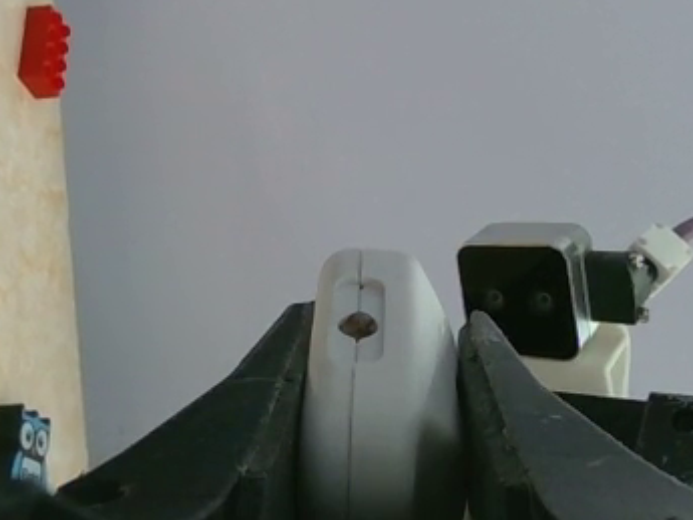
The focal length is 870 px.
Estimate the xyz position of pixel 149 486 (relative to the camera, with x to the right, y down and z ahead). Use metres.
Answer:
(-0.017, 0.020, 0.077)

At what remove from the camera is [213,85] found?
2.519 ft

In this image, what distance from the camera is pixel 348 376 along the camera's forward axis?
109 millimetres

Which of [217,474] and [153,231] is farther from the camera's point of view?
[153,231]

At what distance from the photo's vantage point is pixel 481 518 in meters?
0.100

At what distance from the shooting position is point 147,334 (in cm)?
78.0

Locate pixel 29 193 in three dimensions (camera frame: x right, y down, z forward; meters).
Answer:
(-0.234, -0.049, 0.649)

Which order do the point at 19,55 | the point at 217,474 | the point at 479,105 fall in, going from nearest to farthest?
the point at 217,474 → the point at 19,55 → the point at 479,105

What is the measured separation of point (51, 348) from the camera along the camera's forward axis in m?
0.670

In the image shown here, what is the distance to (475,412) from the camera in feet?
0.348

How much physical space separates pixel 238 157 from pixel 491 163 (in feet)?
0.729

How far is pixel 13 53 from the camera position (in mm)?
637

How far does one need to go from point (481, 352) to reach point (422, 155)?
645 mm

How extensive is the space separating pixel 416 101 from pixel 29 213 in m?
0.331

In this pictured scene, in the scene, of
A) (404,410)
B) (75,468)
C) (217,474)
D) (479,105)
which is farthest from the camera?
(479,105)

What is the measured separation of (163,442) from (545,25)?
717mm

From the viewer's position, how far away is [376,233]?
76.2cm

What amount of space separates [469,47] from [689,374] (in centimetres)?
34.5

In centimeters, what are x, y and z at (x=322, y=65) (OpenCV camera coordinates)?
(-2.1, -17.2, 76.0)

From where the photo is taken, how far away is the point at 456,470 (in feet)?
0.367

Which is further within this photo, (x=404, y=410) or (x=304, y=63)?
(x=304, y=63)

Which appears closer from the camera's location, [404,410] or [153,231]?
[404,410]

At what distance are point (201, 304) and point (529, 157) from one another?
31.5 centimetres
